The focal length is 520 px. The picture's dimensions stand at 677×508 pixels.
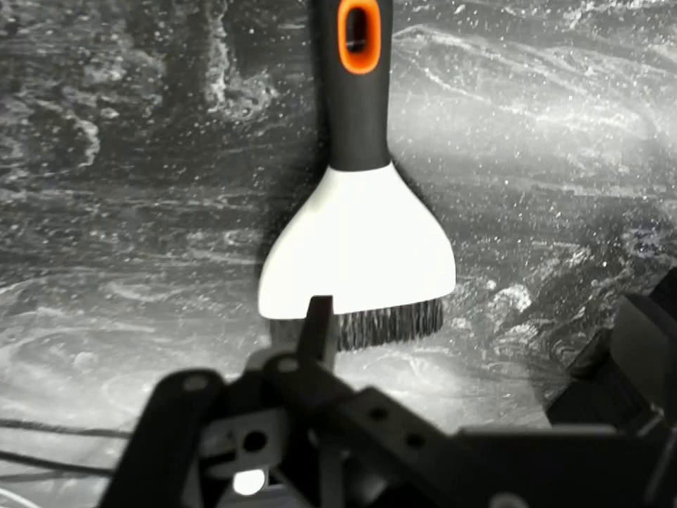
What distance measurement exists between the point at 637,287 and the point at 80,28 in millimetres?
452

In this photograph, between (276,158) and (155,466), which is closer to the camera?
(155,466)

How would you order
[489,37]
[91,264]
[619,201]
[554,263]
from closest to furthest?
[489,37] < [91,264] < [619,201] < [554,263]

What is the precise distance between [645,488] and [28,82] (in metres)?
0.30

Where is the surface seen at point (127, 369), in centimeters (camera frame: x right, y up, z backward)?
(-16.3, -8.9, -41.3)

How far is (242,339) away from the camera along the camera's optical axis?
1.350ft

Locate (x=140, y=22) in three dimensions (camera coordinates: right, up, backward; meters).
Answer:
(-0.092, 0.109, -0.251)

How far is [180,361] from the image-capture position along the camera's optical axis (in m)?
0.42

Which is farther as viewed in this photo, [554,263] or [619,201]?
[554,263]

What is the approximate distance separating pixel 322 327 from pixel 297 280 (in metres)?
0.22

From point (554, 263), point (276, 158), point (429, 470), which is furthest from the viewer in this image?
point (554, 263)

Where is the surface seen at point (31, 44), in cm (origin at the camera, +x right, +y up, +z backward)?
(-14.2, 9.7, -25.2)

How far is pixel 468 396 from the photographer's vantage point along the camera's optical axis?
20.31 inches

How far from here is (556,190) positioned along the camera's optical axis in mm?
358

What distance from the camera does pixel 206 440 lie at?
99 millimetres

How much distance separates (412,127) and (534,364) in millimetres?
305

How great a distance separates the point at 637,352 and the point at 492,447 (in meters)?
0.08

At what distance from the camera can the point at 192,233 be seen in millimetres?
339

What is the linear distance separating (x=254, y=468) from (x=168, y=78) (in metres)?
0.22

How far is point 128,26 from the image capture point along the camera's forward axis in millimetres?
252

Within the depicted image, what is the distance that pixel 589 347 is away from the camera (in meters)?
0.49

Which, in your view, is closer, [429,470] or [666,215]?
[429,470]

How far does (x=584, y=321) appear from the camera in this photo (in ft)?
1.53
